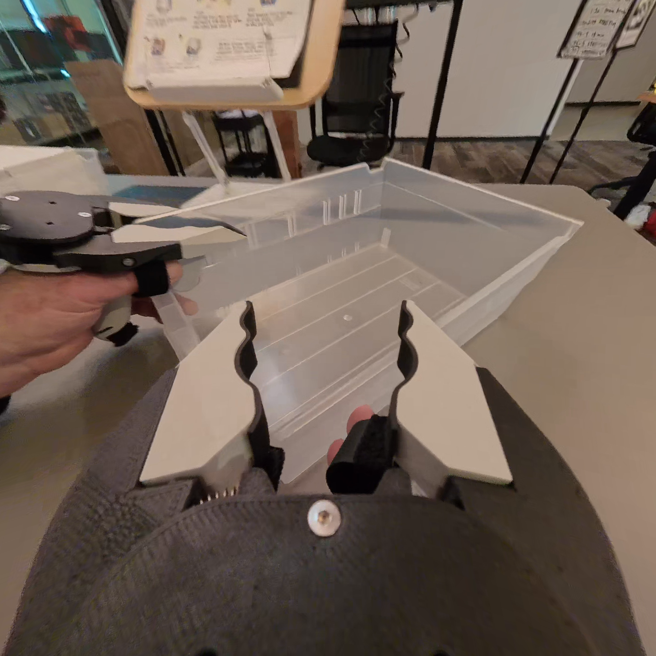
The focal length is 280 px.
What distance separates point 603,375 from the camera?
0.233 meters

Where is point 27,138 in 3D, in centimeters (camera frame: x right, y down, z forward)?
(-407.7, -257.0, 373.4)

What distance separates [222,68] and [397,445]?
54.2 centimetres

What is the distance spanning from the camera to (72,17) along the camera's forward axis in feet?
12.323

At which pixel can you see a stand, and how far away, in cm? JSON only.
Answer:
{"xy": [319, 65], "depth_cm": 37.0}

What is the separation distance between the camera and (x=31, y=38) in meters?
3.646

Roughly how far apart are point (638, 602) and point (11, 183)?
0.685 meters

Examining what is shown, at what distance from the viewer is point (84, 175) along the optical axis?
443 mm

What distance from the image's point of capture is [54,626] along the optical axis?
41mm

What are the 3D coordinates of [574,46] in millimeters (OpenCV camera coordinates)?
(1082, -1233, 1207)

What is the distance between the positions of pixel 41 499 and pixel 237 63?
535 mm

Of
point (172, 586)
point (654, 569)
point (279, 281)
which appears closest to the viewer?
point (172, 586)

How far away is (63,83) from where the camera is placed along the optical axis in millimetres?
3978

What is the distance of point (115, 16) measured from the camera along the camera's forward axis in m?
1.281

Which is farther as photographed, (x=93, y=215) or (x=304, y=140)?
(x=304, y=140)

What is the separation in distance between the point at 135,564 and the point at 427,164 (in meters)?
2.136

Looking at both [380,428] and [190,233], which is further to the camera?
[190,233]

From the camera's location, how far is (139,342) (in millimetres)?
281
